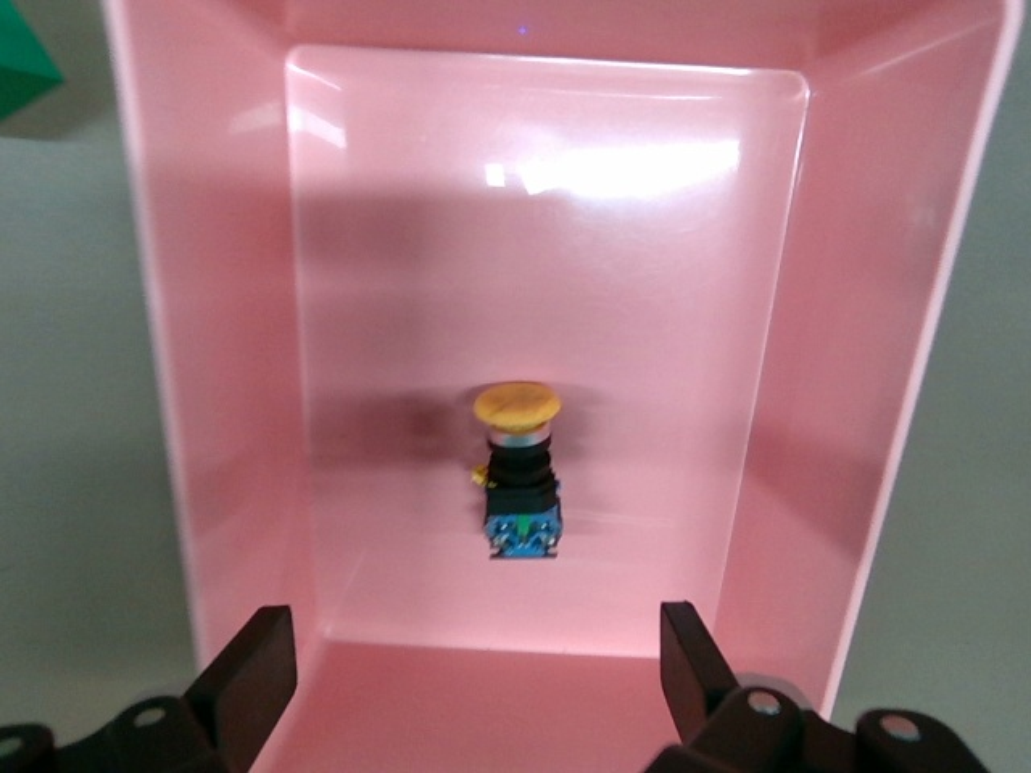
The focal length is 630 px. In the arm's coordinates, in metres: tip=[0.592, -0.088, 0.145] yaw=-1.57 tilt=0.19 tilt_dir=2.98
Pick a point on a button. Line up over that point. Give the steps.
Button: at (516, 467)
Where the gripper would land: (500, 439)
Offset right in the picture ≈ 0.007 m
Offset up in the picture ≈ -0.014 m
Picture right, in the arm's axes = (cos(yaw), sin(yaw)) = (cos(-1.57), sin(-1.57)) = (0.001, -1.000)
Picture up, in the arm's axes = (-sin(yaw), cos(yaw)) = (1.000, 0.001)
Move = offset right × picture right + offset up × picture up = 0.007 × (0.001, -1.000) + (-0.014) × (1.000, 0.001) = (-0.014, -0.007) m
New position = tip + move = (0.592, -0.088) + (-0.014, -0.007) = (0.578, -0.095) m
Length of the move = √((-0.014)² + (-0.007)²) = 0.016 m
Already lined up (within 0.02 m)? 0.016 < 0.02, so yes
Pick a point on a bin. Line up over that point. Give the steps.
Bin: at (227, 322)
Where the gripper would land: (500, 439)
Offset right in the picture ≈ -0.104 m
Offset up in the picture ≈ 0.059 m
Picture right, in the arm's axes = (cos(yaw), sin(yaw)) = (cos(-1.57), sin(-1.57)) = (0.001, -1.000)
Picture up, in the arm's axes = (-sin(yaw), cos(yaw)) = (1.000, 0.001)
Move = offset right × picture right + offset up × picture up = -0.104 × (0.001, -1.000) + 0.059 × (1.000, 0.001) = (0.059, 0.104) m
New position = tip + move = (0.592, -0.088) + (0.059, 0.104) = (0.651, 0.016) m
Length of the move = √(0.059² + 0.104²) = 0.120 m
Already lined up (within 0.02 m)? 0.120 ≥ 0.02, so no
